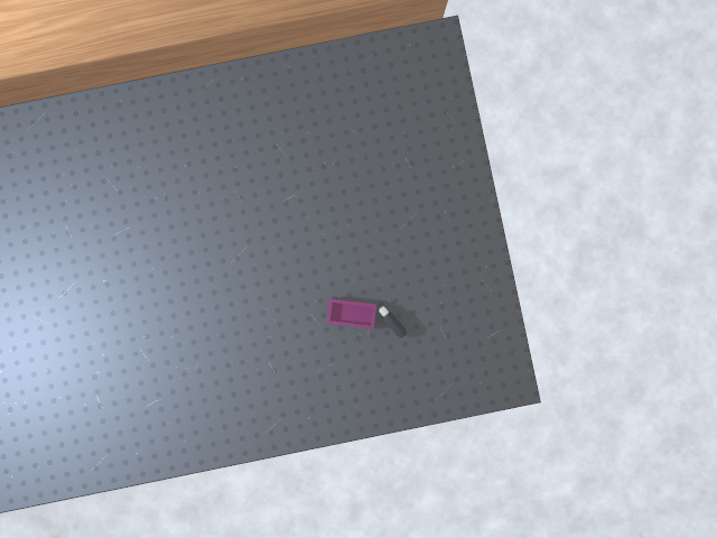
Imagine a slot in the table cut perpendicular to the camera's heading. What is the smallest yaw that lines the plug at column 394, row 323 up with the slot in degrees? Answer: 50
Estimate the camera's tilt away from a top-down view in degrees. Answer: 3
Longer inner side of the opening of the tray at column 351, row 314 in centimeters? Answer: 6.1
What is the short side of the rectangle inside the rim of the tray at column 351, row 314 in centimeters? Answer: 2.8
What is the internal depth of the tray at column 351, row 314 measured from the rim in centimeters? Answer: 0.8
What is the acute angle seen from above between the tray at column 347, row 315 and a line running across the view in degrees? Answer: 7
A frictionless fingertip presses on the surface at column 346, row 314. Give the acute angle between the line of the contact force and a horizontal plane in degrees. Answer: 90
